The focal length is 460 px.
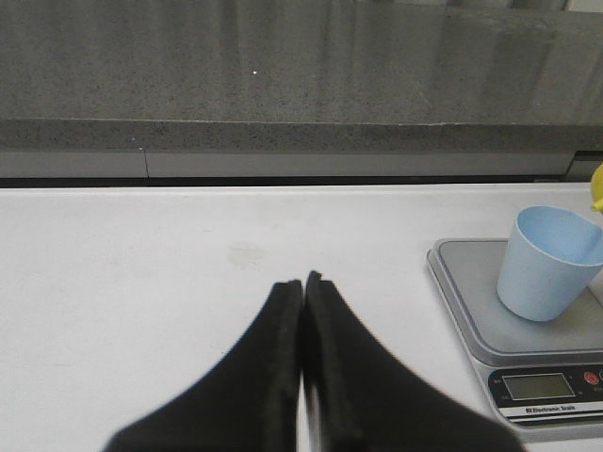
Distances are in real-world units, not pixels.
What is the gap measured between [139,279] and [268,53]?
43.3cm

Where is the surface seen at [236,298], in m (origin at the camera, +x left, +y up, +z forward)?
(0.064, -0.093, 0.456)

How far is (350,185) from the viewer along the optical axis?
634 millimetres

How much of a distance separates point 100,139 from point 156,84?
0.120 meters

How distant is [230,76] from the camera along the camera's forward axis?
2.147 ft

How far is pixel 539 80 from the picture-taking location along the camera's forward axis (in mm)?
723

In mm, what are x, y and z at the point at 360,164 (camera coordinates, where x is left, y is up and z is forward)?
(-78, 55, 617)

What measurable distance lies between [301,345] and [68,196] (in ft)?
1.777

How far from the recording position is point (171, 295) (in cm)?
45.3

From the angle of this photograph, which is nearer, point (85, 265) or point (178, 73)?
point (85, 265)

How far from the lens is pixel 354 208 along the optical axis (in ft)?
1.923

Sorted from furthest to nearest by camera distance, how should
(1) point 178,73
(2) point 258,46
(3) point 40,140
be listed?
(2) point 258,46 > (1) point 178,73 > (3) point 40,140

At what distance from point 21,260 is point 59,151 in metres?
0.142

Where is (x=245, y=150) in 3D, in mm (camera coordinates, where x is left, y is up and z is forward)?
(71, 68, 573)

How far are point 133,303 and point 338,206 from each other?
269mm

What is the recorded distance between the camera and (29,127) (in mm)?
524

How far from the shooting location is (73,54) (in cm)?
68.1

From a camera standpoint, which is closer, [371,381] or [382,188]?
[371,381]

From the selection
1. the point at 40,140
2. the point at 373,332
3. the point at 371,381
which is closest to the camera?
the point at 371,381

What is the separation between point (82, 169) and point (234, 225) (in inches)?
8.21

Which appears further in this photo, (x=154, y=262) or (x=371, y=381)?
(x=154, y=262)

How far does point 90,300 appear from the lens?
441 millimetres

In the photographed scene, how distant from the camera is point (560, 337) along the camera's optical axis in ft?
1.317
